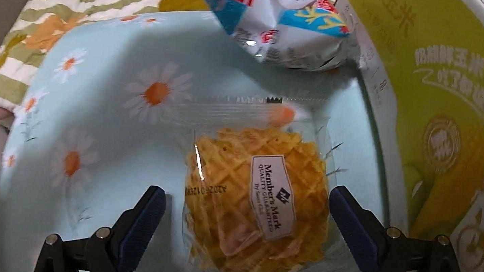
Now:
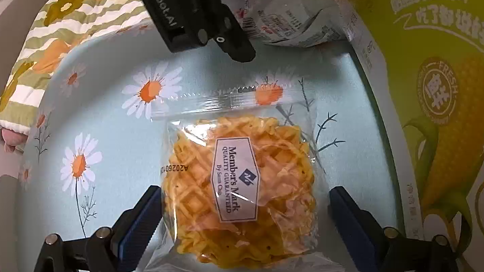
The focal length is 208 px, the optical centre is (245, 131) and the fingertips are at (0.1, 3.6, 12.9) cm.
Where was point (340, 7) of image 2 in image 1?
[358, 38]
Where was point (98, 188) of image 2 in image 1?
[95, 191]
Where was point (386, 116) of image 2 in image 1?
[387, 151]
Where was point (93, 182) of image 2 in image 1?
[87, 182]
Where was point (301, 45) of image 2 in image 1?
[315, 71]
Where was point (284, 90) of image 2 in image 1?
[296, 115]
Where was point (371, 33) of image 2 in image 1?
[387, 73]
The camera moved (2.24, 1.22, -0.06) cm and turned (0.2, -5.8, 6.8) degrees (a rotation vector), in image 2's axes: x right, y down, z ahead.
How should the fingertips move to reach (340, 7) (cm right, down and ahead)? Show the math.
Match in image 1: (358, 38)
Lens distortion: noticeable, but triangulation still works here
With the camera's turn undone = (358, 38) rotated by (-0.2, 5.8, -6.8) degrees = (374, 19)
Parallax in x = 374 − 340 = 34 px
Pixels from centre = 374 − 245 = 129 px
Depth = (focal length × move right − pixels from centre × move ahead) / parallax = (208 × 2.24 − 129 × (-0.06)) / 34 = (465.92 − (-7.74)) / 34 = 473.66 / 34 = 13.9 cm
Right of the camera ≈ 8.0 cm
Down from the camera ≈ -10.5 cm
From the fingertips = (right, down, depth) − fingertips = (8.0, -10.5, 13.9) − (0.1, 3.6, 12.9) = (7.9, -14.1, 1.0) cm
Between the fingers? no
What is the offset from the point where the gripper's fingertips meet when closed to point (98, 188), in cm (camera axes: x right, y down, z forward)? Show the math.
Match in image 1: (95, 191)
Lens distortion: too large to triangulate
Depth ≈ 12.7 cm
Right of the camera ≈ -11.4 cm
Down from the camera ≈ 4.4 cm
From the fingertips = (right, down, depth) − fingertips = (-11.4, 4.4, 12.7) − (0.1, 3.6, 12.9) = (-11.5, 0.8, -0.2) cm
Between the fingers? no
